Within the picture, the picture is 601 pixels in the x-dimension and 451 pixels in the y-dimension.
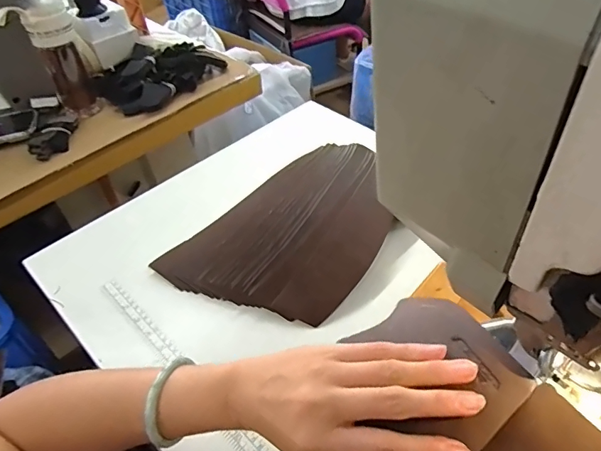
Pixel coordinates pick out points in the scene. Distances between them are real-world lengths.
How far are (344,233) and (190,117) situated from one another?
0.440 metres

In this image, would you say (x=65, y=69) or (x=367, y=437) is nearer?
(x=367, y=437)

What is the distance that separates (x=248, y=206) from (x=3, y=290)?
61.8 cm

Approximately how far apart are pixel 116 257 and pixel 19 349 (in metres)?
0.312

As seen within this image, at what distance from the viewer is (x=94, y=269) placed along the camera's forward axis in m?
0.569

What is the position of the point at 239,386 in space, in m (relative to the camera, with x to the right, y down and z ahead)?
(-0.040, 0.107, 0.301)

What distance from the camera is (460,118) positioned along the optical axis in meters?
0.130

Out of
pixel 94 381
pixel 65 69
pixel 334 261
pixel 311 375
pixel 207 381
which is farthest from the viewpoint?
pixel 65 69

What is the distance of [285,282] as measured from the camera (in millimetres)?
500

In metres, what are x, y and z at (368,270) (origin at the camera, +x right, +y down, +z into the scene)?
(0.082, 0.053, 0.525)

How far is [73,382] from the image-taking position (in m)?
0.360

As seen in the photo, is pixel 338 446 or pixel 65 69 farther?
pixel 65 69

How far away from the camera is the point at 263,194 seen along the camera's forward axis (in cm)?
58.8

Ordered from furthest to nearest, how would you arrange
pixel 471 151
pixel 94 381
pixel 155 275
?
pixel 155 275, pixel 94 381, pixel 471 151

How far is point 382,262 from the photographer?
54.1 cm

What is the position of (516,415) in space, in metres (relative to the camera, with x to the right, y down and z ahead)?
(0.122, 0.107, 0.248)

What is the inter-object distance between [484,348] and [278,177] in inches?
15.56

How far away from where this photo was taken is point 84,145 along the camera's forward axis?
2.330ft

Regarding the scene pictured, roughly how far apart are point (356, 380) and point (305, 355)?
0.038 m

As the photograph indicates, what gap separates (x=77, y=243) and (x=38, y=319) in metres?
0.458

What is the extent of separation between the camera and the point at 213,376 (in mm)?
313

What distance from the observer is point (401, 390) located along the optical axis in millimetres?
248

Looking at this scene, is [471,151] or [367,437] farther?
[367,437]
